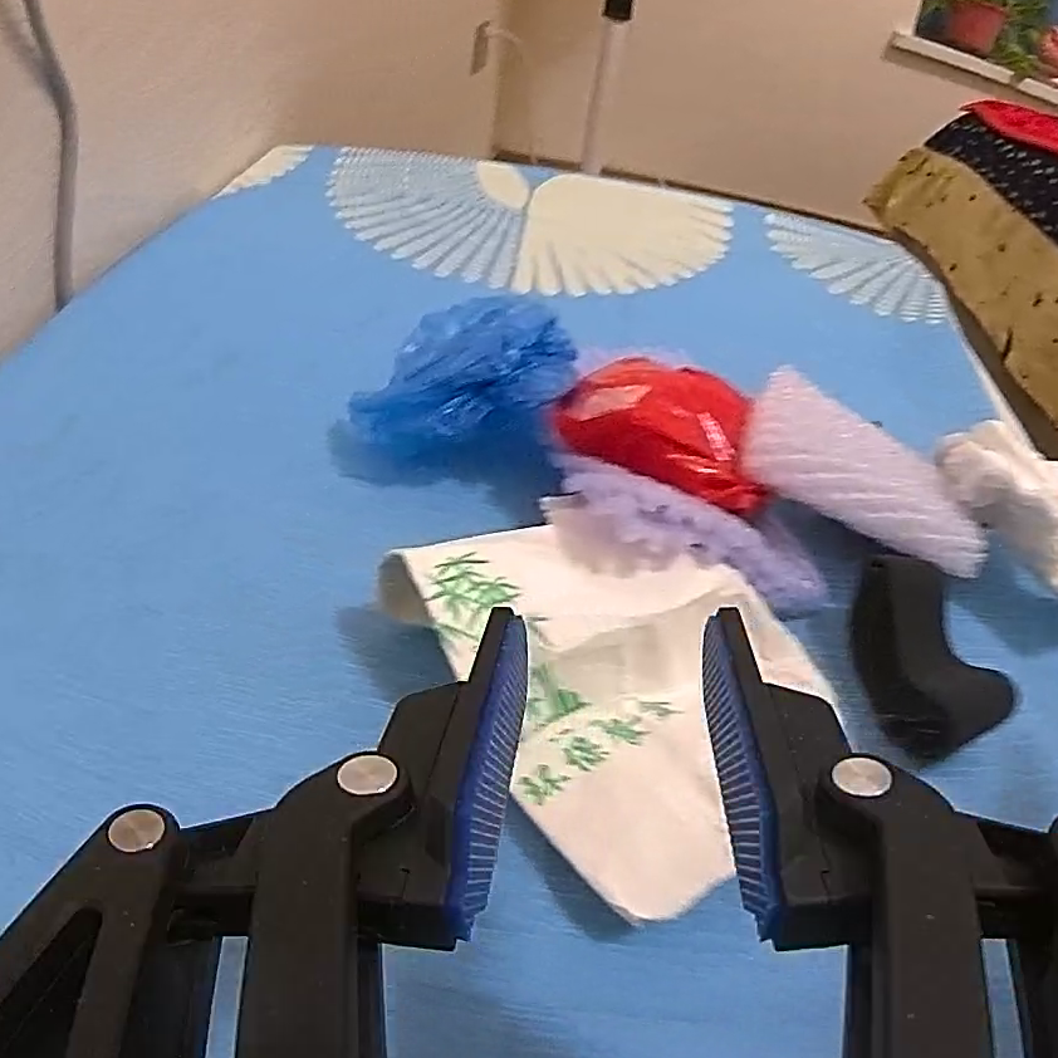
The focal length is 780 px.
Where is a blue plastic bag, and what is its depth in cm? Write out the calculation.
Pixel: (481, 368)
Edge pixels: (351, 398), (576, 355)
Size in the image = sqrt((576 - 351)^2 + (398 - 355)^2) = 229 px
Actual size ≈ 7.9 cm
Distance from the camera = focal length * actual size / size in the image = 780 * 7.9 / 229 = 26.9 cm
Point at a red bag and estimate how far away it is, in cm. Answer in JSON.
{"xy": [670, 425], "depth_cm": 23.0}
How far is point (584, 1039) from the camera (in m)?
0.122
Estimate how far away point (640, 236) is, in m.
0.471
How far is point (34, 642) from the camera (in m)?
0.163
